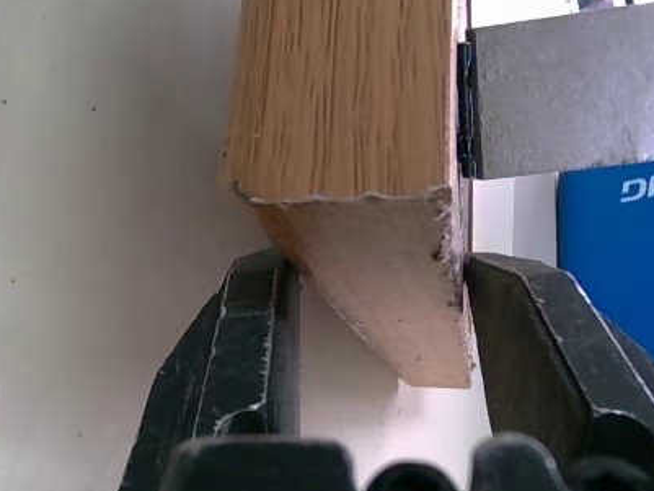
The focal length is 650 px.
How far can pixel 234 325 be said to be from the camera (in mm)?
81

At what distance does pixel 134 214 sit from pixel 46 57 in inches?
1.25

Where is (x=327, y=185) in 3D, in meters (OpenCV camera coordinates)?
(0.000, -0.007, 0.072)

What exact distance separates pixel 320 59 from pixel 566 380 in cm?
4.6

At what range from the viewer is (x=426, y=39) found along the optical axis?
0.075m

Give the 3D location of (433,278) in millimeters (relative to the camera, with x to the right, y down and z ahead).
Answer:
(15, 4, 88)

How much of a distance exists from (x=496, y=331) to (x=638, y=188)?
0.323 meters

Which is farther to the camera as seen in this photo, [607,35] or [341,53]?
[607,35]

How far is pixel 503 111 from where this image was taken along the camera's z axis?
4.81 inches

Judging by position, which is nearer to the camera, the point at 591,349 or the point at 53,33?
the point at 591,349

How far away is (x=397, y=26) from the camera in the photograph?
0.076 metres

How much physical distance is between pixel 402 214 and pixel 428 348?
2.72 inches

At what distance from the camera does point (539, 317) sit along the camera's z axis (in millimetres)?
78

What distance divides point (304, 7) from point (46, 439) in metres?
0.075

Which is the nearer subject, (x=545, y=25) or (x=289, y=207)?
(x=289, y=207)

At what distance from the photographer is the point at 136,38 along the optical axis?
135mm

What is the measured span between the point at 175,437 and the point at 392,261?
0.036 meters

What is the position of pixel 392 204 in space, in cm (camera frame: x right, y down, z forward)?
(0.7, -0.4, 7.1)

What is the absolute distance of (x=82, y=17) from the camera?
12.5 cm

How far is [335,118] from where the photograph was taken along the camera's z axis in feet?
0.246

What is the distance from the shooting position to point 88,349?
0.109 meters
